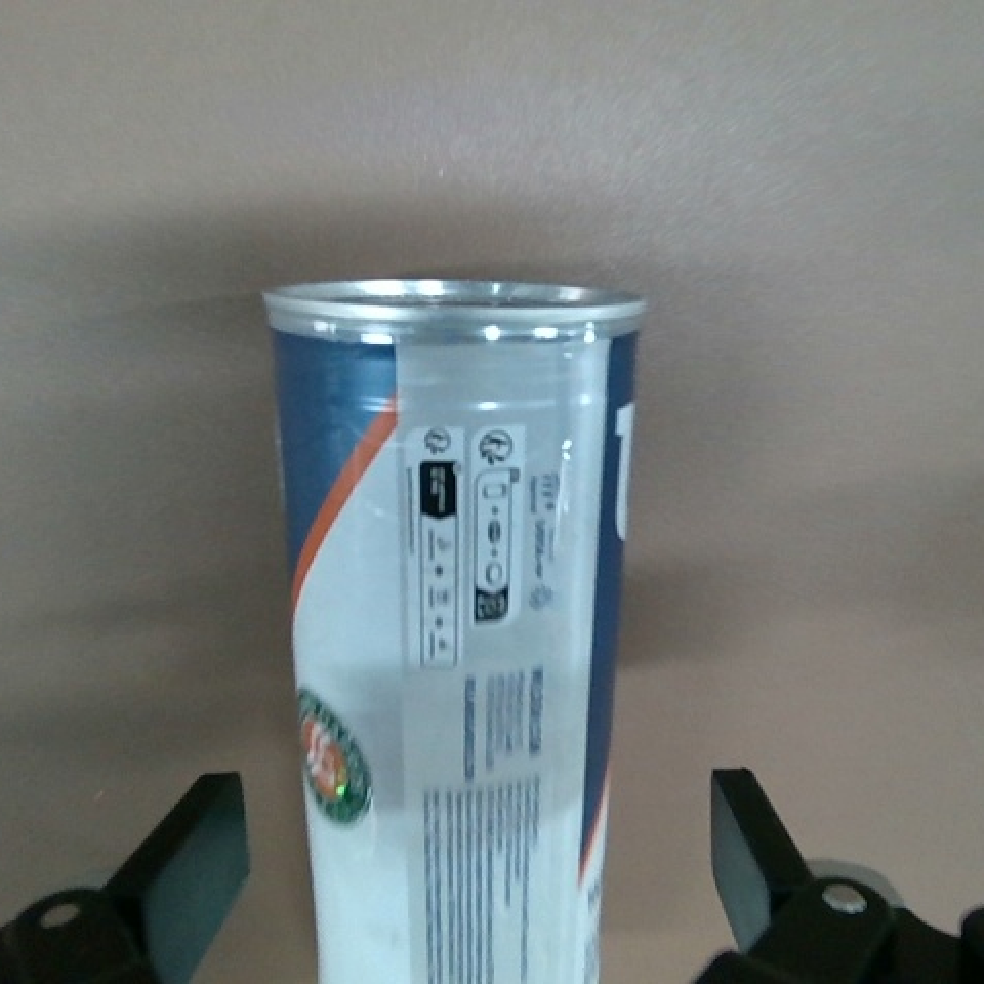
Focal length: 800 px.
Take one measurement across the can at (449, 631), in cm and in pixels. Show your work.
Real size ≈ 6.7 cm
Edge pixels: (294, 631), (616, 631)
Size in pixels = 616 - 294 = 322 px
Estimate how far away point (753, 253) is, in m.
0.197
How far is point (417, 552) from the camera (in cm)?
14.3
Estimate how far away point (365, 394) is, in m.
0.136
